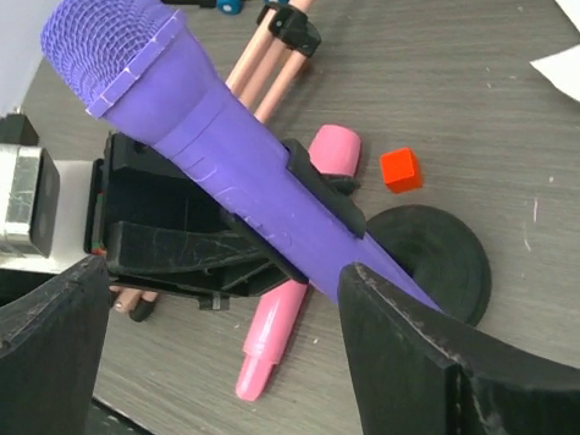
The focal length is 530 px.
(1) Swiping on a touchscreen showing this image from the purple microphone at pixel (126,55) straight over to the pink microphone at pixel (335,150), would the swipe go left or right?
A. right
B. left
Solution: A
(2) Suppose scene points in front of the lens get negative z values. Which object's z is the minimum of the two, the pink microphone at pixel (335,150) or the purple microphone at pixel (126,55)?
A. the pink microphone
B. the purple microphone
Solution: A
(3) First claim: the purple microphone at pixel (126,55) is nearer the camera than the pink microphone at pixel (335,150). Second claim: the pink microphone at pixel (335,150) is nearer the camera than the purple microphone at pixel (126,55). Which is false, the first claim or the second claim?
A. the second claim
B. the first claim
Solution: A
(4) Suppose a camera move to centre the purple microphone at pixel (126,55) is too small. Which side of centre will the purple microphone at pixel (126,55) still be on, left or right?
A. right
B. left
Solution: B
